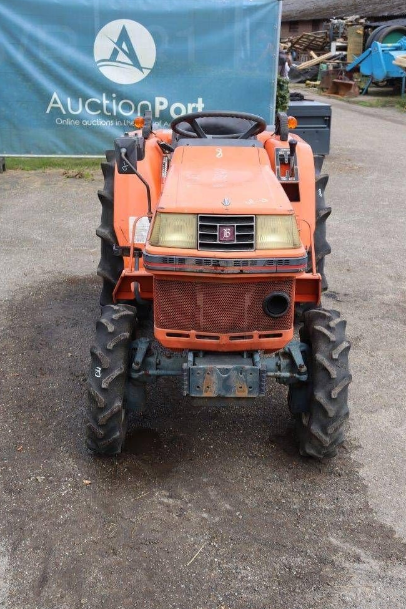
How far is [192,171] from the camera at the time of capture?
3624mm

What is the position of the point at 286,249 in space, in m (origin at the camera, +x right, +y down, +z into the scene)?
(0.39, -0.26, 3.03)

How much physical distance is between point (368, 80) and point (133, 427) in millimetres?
22481

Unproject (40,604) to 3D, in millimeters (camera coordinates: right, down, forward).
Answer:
(-654, 1210, 2628)

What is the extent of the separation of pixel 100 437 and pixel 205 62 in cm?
756

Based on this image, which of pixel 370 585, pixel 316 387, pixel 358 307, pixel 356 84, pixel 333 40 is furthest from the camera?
pixel 333 40

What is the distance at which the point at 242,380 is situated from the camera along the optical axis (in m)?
3.16

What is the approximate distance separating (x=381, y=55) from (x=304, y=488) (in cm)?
2184

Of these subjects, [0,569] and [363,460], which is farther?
[363,460]

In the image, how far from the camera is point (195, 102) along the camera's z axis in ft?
31.9

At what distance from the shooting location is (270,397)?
13.8 feet

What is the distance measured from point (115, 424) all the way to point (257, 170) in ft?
5.29

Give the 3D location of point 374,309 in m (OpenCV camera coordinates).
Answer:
(1.47, 0.04, 5.53)

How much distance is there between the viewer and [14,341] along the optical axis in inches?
194

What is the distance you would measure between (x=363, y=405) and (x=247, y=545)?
150 centimetres

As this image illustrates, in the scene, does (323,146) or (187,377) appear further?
(323,146)

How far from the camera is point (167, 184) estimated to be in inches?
136

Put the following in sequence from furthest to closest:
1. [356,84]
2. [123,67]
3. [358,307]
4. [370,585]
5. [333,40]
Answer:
[333,40] > [356,84] > [123,67] > [358,307] > [370,585]

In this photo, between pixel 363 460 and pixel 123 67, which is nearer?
pixel 363 460

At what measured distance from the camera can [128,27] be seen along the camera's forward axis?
939 cm

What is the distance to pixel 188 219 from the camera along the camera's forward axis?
9.95ft

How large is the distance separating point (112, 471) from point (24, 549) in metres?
0.66

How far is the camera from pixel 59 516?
3.11 metres
